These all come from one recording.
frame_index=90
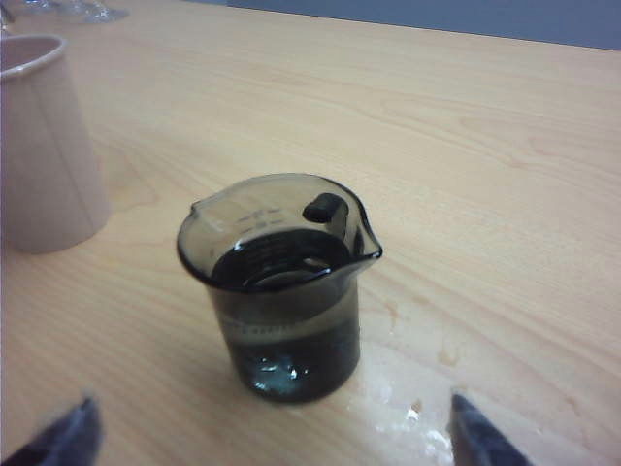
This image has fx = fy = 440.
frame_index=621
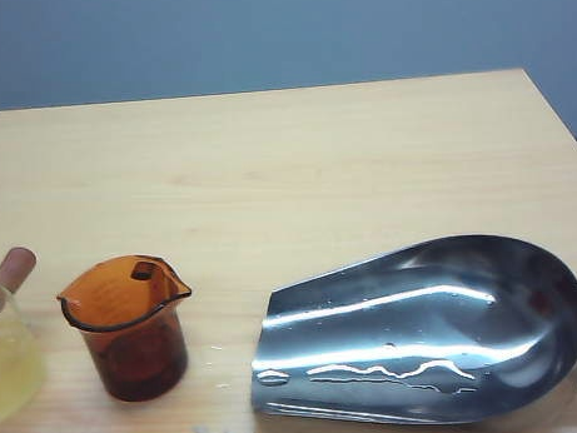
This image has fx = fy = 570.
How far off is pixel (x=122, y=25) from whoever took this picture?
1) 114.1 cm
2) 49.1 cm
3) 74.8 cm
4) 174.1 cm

1) 114.1 cm

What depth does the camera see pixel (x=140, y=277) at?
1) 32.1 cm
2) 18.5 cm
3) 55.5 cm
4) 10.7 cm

1) 32.1 cm

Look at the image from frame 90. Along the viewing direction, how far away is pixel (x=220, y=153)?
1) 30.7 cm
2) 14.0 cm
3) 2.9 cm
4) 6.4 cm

1) 30.7 cm

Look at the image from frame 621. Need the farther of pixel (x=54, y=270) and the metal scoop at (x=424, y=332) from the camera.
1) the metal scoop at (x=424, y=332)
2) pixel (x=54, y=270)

2) pixel (x=54, y=270)

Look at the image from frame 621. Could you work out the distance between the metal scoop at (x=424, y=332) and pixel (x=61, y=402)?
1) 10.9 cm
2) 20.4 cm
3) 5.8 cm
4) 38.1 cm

2) 20.4 cm

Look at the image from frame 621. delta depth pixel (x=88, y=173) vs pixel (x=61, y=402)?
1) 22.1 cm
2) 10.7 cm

1) 22.1 cm

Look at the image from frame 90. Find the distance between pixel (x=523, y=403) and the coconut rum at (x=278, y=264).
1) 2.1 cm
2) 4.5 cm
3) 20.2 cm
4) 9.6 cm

4) 9.6 cm

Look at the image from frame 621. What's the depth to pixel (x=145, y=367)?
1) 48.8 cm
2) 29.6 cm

2) 29.6 cm

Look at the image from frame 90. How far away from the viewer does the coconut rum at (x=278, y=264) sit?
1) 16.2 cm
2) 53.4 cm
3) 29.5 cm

1) 16.2 cm

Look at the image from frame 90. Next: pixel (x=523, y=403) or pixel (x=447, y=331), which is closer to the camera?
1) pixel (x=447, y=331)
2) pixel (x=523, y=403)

2) pixel (x=523, y=403)

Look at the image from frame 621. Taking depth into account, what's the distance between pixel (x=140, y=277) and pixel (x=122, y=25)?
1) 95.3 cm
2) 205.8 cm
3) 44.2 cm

1) 95.3 cm

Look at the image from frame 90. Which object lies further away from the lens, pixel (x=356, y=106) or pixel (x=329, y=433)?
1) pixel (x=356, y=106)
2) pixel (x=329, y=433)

1) pixel (x=356, y=106)

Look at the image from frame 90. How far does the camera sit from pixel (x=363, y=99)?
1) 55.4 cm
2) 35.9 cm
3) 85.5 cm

2) 35.9 cm

